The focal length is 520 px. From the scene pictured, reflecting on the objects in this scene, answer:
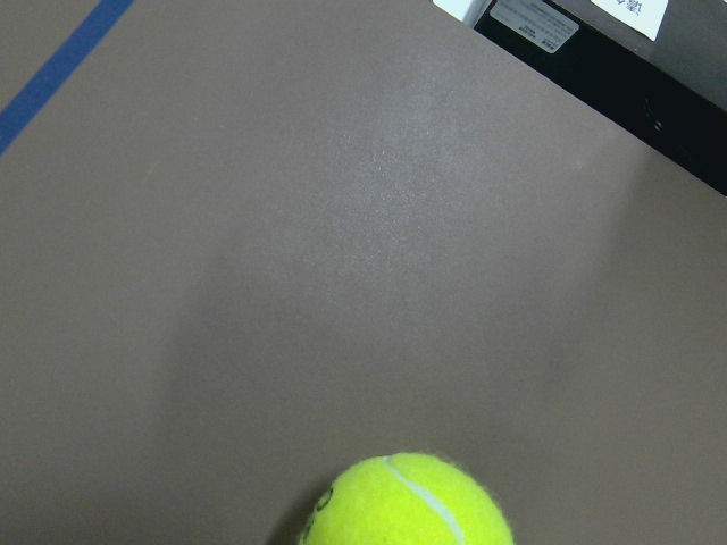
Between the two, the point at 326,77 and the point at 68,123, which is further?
the point at 326,77

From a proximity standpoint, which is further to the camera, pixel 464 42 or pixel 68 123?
pixel 464 42

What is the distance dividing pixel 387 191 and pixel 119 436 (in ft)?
0.457

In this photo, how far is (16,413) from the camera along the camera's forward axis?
0.577ft

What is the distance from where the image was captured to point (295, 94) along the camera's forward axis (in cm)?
22.3

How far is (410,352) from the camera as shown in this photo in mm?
215

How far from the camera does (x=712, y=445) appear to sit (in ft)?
0.795

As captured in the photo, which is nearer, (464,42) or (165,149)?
(165,149)

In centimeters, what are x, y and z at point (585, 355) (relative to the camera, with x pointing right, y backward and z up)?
(9.9, -23.5, -3.8)

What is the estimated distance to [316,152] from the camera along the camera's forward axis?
0.220 metres

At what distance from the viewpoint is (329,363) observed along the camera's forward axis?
0.206m

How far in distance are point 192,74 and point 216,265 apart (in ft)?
0.262

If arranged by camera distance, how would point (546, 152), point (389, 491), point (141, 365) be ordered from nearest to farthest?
point (389, 491) < point (141, 365) < point (546, 152)

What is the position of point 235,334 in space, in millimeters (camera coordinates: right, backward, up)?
(-48, -198, -24)

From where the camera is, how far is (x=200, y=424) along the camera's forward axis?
7.45 inches

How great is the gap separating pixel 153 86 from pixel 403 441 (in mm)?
172

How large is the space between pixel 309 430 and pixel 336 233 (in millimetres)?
79

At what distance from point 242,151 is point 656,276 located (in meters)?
0.200

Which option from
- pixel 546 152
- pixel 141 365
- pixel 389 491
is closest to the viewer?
pixel 389 491

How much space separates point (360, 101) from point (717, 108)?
0.831 feet

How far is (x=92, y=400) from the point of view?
18.2 centimetres

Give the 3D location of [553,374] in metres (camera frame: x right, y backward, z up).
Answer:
(0.083, -0.229, -0.045)

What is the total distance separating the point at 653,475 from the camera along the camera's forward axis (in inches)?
9.12
